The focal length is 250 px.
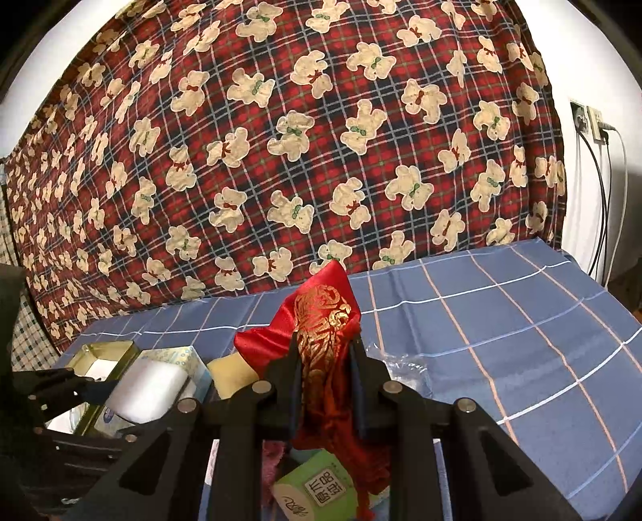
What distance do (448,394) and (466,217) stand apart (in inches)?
11.60

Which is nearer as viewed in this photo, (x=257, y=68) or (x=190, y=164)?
(x=257, y=68)

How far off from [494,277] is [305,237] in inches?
11.49

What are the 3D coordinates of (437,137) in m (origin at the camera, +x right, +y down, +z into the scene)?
(0.165, -0.201, 0.291)

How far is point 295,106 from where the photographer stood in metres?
0.282

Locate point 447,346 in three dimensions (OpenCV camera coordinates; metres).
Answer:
(0.121, 0.070, 0.215)

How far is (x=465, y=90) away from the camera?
0.249m

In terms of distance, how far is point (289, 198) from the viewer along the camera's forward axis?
352 millimetres

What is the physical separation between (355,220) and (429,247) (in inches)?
5.20

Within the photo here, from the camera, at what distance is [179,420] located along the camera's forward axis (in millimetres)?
56

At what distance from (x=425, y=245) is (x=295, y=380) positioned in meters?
0.353

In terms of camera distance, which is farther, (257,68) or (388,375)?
(257,68)

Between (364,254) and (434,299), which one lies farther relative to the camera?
(364,254)

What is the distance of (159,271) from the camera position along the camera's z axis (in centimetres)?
40.1

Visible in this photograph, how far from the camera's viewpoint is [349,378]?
96mm

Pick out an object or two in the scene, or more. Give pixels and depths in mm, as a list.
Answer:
- red plaid bear-print cloth [281, 140]: 306 mm
- blue checked tablecloth [502, 321]: 216 mm

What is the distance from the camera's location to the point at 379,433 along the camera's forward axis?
0.064 meters

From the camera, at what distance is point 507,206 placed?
0.328 metres
